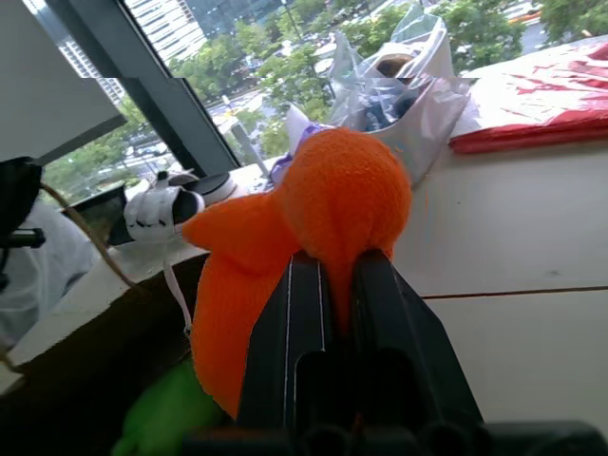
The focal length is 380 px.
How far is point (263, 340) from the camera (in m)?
0.066
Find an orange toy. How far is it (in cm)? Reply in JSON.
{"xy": [338, 206], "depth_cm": 8.6}
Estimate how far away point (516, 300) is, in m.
0.265
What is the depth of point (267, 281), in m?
0.103
